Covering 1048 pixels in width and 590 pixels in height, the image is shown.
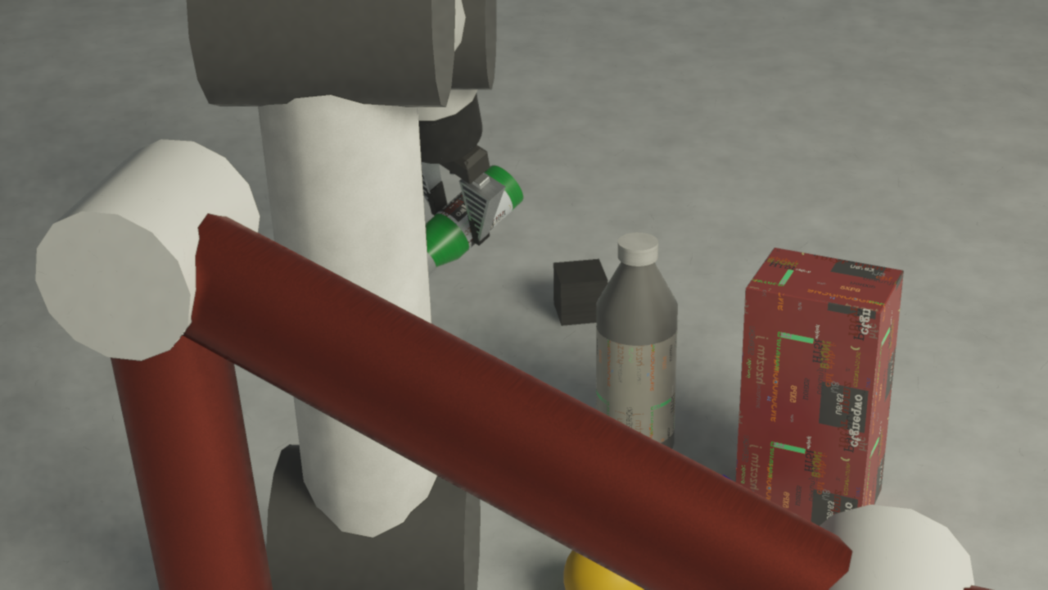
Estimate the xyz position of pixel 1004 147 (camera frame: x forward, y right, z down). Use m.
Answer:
(1.792, 0.529, -0.162)

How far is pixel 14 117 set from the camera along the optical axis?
1.93m

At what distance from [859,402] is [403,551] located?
36.2 centimetres

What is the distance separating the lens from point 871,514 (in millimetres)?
527

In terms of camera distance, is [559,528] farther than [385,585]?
No

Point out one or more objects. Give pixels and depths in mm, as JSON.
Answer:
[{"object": "bottle", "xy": [638, 342], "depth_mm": 1217}, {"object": "cube", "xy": [578, 290], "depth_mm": 1448}]

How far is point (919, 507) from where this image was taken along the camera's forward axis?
1211mm

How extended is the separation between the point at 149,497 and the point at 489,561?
0.57m

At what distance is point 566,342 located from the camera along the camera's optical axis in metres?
1.44

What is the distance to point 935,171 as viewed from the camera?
5.710 ft

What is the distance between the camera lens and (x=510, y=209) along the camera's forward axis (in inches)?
58.04

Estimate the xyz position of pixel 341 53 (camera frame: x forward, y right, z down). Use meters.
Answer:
(0.769, -0.087, -0.114)

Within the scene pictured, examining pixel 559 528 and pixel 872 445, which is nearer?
pixel 559 528

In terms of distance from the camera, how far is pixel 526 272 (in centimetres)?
155.5

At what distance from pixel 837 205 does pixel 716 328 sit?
0.29 metres

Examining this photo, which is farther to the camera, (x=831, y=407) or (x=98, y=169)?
(x=98, y=169)

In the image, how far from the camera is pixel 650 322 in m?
1.21

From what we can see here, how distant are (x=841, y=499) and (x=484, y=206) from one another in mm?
406
